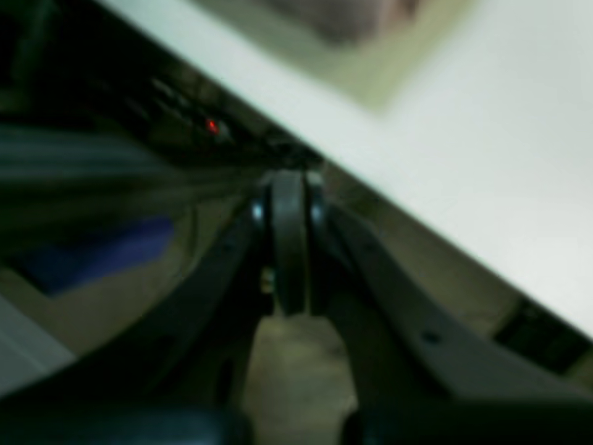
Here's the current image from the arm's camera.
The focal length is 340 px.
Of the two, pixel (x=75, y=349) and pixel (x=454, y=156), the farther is pixel (x=75, y=349).
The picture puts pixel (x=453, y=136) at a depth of 15.7 cm.
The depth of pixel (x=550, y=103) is 14.6 cm.
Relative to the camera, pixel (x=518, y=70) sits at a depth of 14.7 cm.
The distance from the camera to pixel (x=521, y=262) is 15.8 cm.
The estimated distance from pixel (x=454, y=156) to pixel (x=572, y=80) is 5.6 cm.
